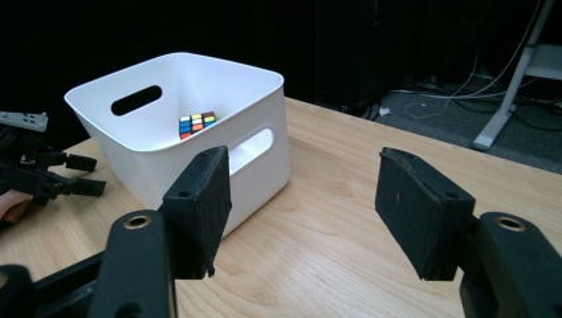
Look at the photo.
I want to know how far the spot at pixel (255,296) is from the camera. -> 28 centimeters
Next, the distance between the spot at pixel (528,40) and the spot at pixel (255,296). -> 173 centimeters
what is distance of the spot at pixel (514,290) to the camera -> 5 centimeters
In this picture, how far from the camera is the spot at pixel (382,100)? -> 181 centimeters
what is distance of the spot at pixel (528,40) to the camera -> 134 centimeters
Say how far the spot at pixel (366,107) is from the spot at pixel (382,100). -> 18 centimeters
Is the spot at pixel (495,134) at a shallower depth than the spot at pixel (449,113)? -> yep
How much distance separates the camera from the spot at pixel (366,107)? -> 171 centimeters
